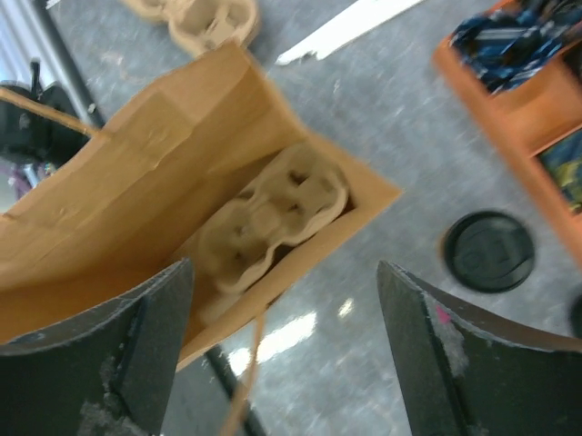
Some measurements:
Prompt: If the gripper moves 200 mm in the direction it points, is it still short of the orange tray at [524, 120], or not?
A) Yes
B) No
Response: A

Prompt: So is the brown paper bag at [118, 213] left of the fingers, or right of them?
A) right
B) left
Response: B

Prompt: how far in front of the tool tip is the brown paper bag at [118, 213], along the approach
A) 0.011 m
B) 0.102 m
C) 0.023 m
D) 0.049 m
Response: B

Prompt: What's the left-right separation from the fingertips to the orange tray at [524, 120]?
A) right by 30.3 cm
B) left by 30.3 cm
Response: A

